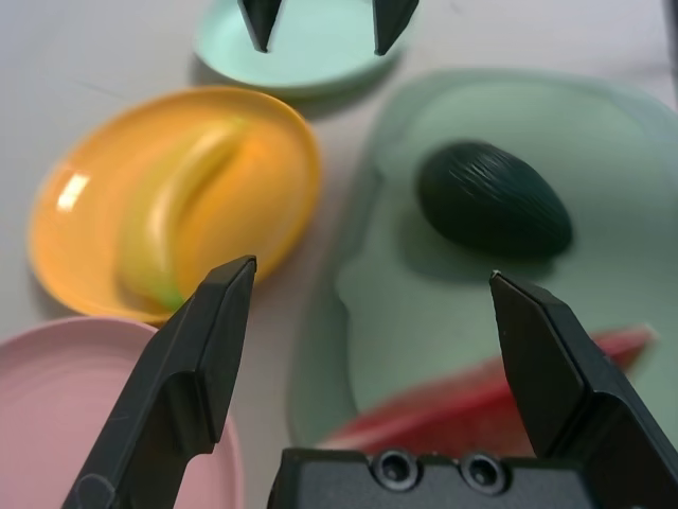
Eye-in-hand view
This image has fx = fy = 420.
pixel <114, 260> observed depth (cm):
28.5
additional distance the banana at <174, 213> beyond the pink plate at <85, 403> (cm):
4.4
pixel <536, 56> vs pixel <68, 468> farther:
pixel <536, 56>
